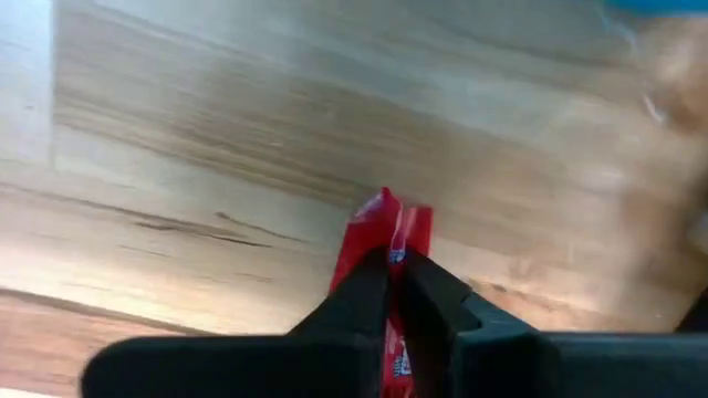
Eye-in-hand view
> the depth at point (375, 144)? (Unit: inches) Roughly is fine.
~4in
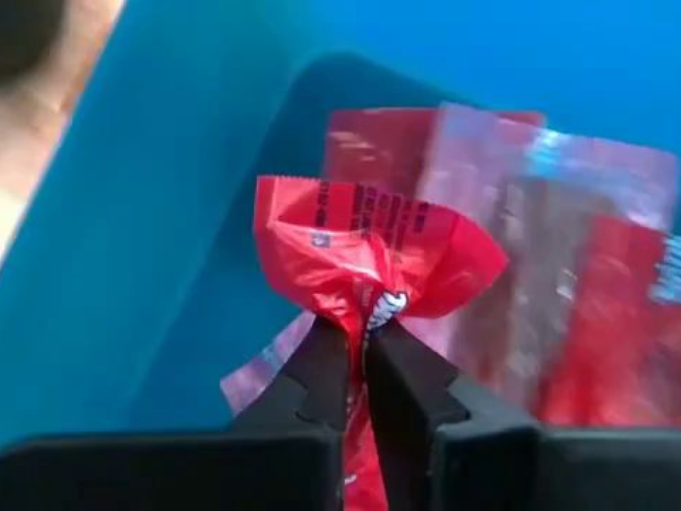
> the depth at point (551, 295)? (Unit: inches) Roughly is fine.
~5in
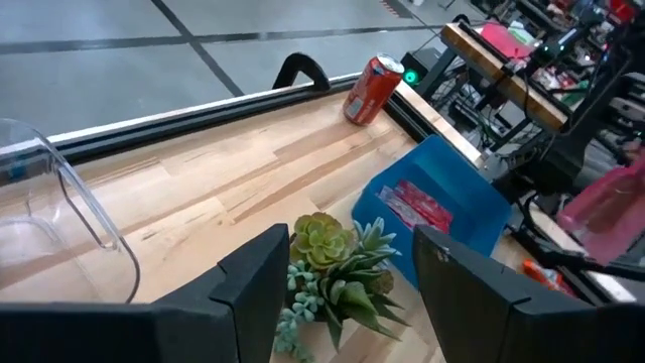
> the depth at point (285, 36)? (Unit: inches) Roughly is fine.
~102in
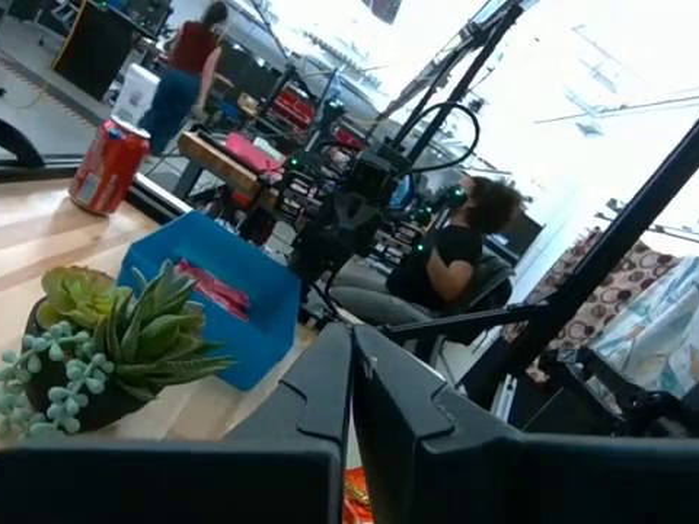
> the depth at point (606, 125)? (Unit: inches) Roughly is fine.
~171in
